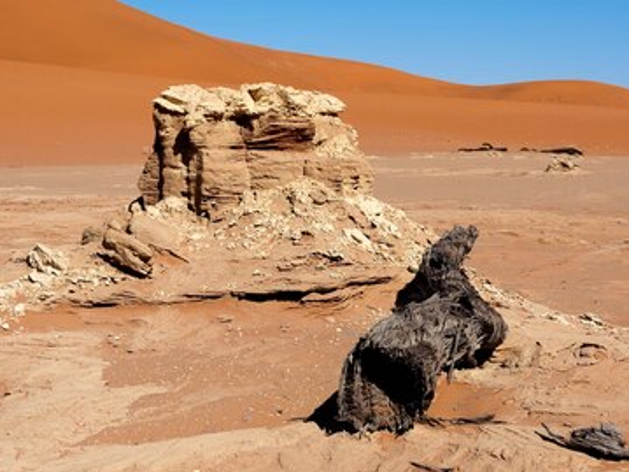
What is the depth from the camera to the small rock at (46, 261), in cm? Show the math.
Edge pixels: (27, 252), (66, 270)
True size across the view ≈ 37.4 cm
Size in pixels = √((66 - 27)² + (270 - 252)²) = 43 px
Focal length ≈ 1030 px
Distance = focal length · true size / size in pixels = 1030 · 37.4 / 43 = 895.9 cm
